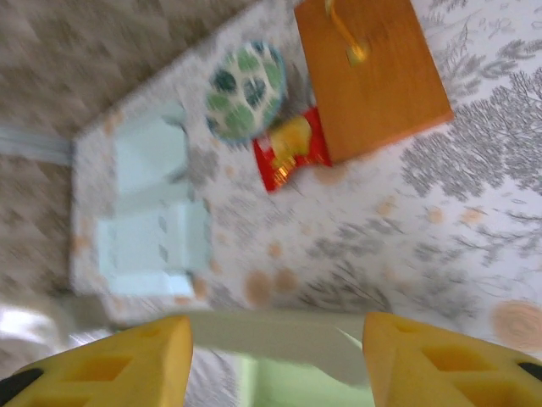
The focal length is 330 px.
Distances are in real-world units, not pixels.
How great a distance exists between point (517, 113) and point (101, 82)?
65.0cm

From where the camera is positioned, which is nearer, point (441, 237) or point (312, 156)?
point (441, 237)

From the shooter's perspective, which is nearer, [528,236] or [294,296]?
[528,236]

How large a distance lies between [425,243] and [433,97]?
0.132 meters

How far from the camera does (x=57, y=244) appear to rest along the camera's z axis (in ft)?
2.514

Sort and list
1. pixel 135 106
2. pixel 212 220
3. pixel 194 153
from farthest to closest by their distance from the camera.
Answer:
pixel 135 106 > pixel 194 153 > pixel 212 220

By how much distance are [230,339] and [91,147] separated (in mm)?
686

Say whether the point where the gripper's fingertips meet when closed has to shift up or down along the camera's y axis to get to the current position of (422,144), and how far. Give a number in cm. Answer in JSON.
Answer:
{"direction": "up", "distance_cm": 9.1}

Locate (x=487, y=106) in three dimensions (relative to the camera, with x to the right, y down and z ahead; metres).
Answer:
(0.185, -0.084, 0.283)

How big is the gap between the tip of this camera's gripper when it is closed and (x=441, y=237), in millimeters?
248

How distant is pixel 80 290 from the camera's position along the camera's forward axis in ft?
2.222

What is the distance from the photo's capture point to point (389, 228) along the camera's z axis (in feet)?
1.053

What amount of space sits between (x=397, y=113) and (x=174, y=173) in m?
0.344

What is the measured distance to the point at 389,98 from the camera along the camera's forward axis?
0.319 metres

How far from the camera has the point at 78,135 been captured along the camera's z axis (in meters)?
0.778

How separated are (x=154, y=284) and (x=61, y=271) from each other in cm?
39.6

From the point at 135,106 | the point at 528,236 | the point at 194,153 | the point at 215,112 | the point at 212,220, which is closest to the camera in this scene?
the point at 528,236

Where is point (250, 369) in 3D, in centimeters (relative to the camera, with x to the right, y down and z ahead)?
(-2.4, 17.1, 33.9)

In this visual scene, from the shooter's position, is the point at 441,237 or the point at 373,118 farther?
the point at 373,118

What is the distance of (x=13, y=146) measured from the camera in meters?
0.733

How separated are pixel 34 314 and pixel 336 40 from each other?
1.197 feet

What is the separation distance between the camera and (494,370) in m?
0.060

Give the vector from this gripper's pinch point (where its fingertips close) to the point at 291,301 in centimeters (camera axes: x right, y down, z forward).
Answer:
(2.0, 7.6, 28.2)

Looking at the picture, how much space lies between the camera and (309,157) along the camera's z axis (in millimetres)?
351

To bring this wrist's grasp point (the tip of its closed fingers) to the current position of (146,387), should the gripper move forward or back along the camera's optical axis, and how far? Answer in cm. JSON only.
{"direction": "back", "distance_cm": 3.0}

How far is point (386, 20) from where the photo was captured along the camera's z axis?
33.0 centimetres

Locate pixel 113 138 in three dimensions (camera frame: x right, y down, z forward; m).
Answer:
(-0.325, -0.132, 0.670)
